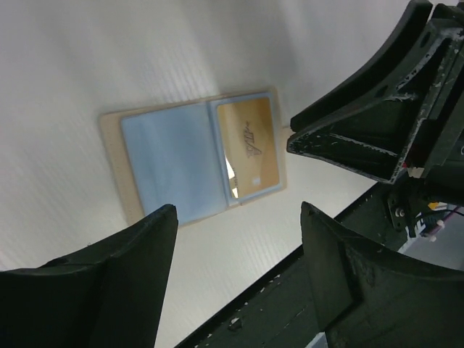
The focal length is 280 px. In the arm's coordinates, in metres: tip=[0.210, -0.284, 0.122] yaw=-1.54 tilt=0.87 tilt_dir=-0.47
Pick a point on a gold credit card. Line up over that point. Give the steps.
Gold credit card: pixel (245, 121)
Where the gripper would land: (179, 183)
Offset right in the picture ≈ 0.062 m
Offset up in the picture ≈ 0.052 m
Picture right, in the arm's axes = (cos(yaw), sin(yaw)) = (cos(-1.54), sin(-1.54)) = (0.031, -1.000)
Picture up, in the arm's axes = (-sin(yaw), cos(yaw)) = (1.000, 0.031)
Move = offset right · picture right + offset up · picture up = 0.062 · (0.031, -1.000) + 0.052 · (1.000, 0.031) = (0.054, -0.060) m
Target = tip + move = (0.210, -0.284) + (0.054, -0.060) = (0.264, -0.344) m
Distance to move = √(0.054² + (-0.060)²) = 0.081 m
Lined up already (within 0.02 m)? 0.081 ≥ 0.02, so no
